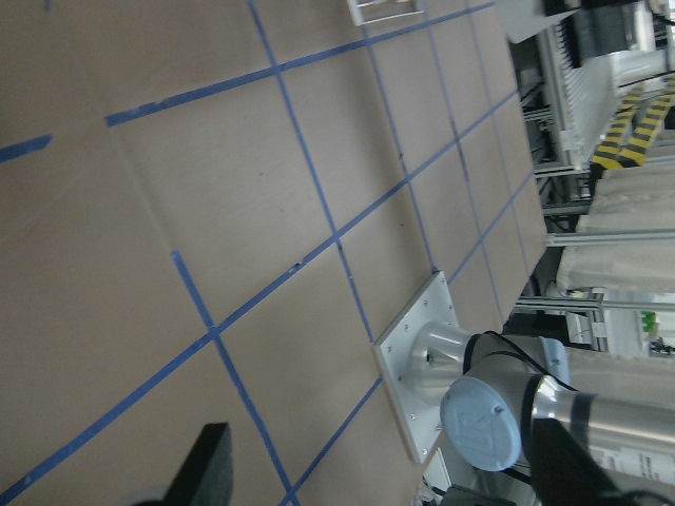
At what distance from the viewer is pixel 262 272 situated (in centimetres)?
57.6

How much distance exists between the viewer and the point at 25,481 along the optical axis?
0.390 m

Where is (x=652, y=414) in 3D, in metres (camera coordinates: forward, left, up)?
(0.530, -0.339, -0.178)

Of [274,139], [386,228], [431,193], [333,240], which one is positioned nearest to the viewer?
[274,139]

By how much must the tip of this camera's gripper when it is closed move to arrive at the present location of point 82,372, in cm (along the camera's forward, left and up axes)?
(26.2, 23.7, -4.6)

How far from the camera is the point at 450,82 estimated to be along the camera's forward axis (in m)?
0.928

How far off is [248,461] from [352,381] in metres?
0.200

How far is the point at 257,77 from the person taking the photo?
56.6 cm

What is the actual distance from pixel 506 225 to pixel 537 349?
0.480 metres

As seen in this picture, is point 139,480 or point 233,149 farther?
point 233,149

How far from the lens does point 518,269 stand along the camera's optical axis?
1.220 metres

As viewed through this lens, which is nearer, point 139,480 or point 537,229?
point 139,480

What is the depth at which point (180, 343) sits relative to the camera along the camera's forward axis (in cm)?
49.6

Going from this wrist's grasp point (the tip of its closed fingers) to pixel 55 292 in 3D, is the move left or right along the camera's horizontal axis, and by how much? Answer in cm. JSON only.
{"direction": "left", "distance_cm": 25.0}

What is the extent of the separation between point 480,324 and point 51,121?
0.883 metres

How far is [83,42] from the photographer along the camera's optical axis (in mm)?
417

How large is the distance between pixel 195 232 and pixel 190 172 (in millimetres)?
62

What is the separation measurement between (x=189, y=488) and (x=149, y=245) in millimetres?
391

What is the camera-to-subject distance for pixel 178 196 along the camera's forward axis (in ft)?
1.608

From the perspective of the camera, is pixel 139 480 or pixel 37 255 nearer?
pixel 37 255

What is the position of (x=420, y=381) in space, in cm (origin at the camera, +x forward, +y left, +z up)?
(80.1, -12.8, -21.2)

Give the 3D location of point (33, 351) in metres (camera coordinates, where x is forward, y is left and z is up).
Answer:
(0.393, 0.249, -0.080)

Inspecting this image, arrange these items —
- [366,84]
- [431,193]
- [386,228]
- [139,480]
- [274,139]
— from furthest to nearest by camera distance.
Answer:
1. [431,193]
2. [386,228]
3. [366,84]
4. [274,139]
5. [139,480]

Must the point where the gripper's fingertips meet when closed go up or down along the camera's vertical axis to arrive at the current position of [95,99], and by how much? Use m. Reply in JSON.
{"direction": "up", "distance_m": 0.192}

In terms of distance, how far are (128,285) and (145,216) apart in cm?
6.6

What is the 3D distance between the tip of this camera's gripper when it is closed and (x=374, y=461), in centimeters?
66.0

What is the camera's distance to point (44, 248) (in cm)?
39.7
